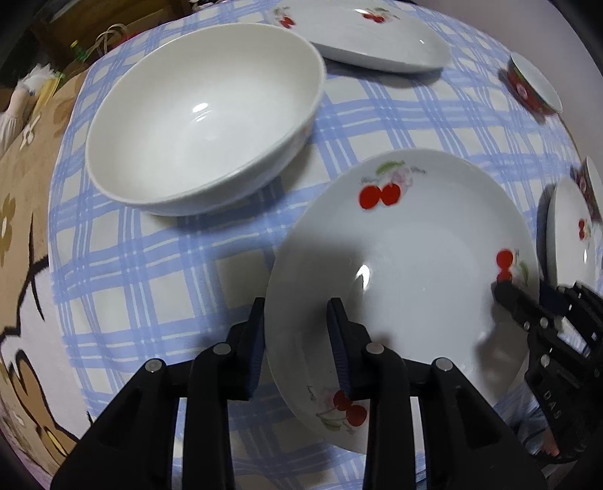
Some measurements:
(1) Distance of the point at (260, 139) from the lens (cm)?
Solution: Maybe 13.1cm.
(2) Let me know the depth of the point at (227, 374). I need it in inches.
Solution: I'd estimate 2.6in.
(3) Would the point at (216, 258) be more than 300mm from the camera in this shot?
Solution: nope
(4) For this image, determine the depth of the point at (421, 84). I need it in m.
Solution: I'd say 0.149m.
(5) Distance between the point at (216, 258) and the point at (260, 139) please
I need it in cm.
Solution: roughly 7.6cm
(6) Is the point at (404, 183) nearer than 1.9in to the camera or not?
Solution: nope
